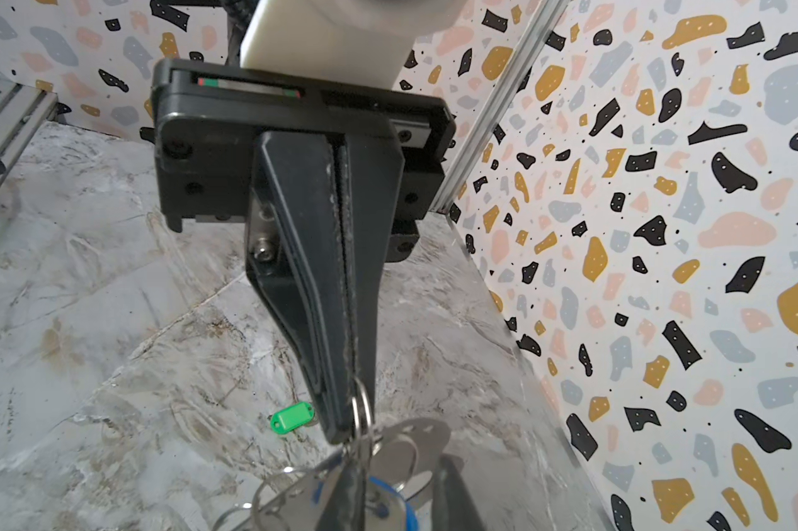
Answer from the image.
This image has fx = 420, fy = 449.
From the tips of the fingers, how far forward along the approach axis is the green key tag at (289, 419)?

25.3 centimetres from the fingertips.

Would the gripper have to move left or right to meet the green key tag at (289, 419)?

Pretty sure it's left.

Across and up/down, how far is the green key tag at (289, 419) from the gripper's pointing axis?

It's 10.9 centimetres to the left and 26.8 centimetres down in the gripper's frame.

